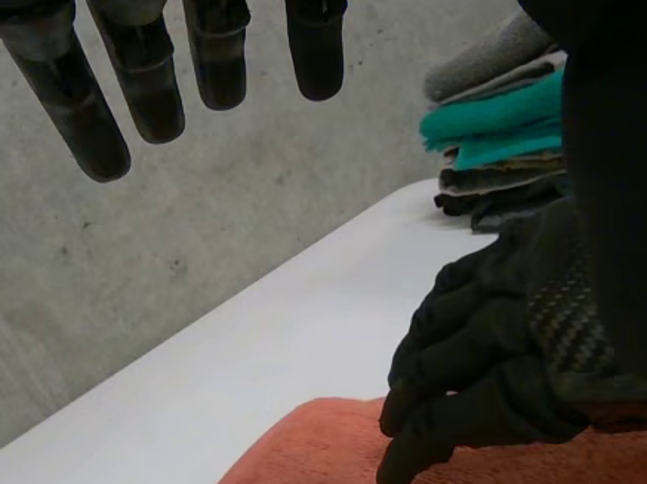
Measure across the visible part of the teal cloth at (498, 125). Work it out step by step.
Physical size: about 6.2 cm
Endpoints: (490, 98), (508, 158)
Size in pixels = sqrt((508 - 490)^2 + (158 - 98)^2) = 63 px
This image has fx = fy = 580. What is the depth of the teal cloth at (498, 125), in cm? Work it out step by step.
Distance = focal length * physical size / size in pixels = 580 * 6.2 / 63 = 57.1 cm
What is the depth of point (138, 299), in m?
0.707
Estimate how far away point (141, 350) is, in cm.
71.2
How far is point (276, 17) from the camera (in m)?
0.816
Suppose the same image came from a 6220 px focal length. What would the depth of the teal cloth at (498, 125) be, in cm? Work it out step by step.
Distance = focal length * physical size / size in pixels = 6220 * 6.2 / 63 = 612.1 cm
